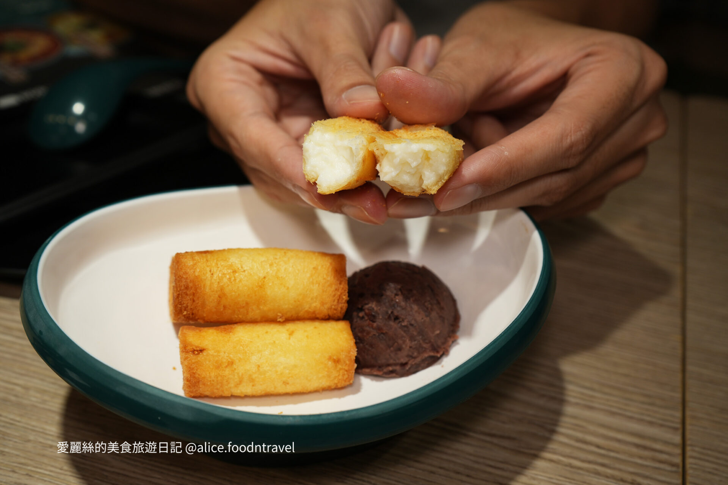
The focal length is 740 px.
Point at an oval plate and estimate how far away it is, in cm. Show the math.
Location: (140, 342)
Opposite edges: (24, 313), (548, 309)
Size in pixels = √((548 - 24)² + (313 - 309)²) = 524 px
True size ≈ 20.0 cm
Depth = focal length · true size / size in pixels = 740 · 20.0 / 524 = 28.2 cm
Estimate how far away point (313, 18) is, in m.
0.327
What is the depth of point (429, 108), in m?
0.271
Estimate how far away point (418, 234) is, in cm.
33.0
